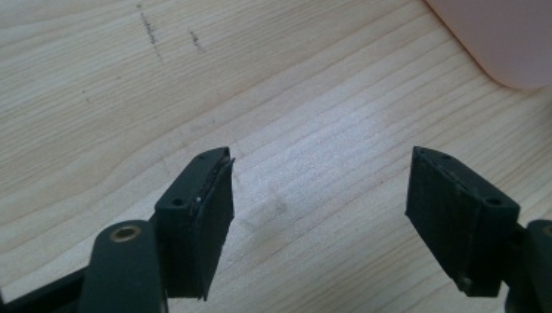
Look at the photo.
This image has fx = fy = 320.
- Tell me which of pixel (372,262) and pixel (424,208) is more distant from the lens.
= pixel (372,262)
- hey which is further back, pixel (455,58) or pixel (535,210)
= pixel (455,58)
- Is the gap between the camera and pixel (12,197) smaller than 100 mm?
= No
- Say the depth of pixel (118,189). [millimetres] Digits only.
= 152
- Tell me how far it is between pixel (424,208) and pixel (455,58). [millimetres] Digits only.
= 105
- How far back from the lens is pixel (3,203)? [millimetres] Digits only.
= 155
- Estimate the distance that separates pixel (3,203) and pixel (118,189). [millimetres] Digits only.
= 55
- Not the pixel distance, the real one: how far is pixel (535,210) from pixel (372,262)? [millimetres] Digits only.
= 76
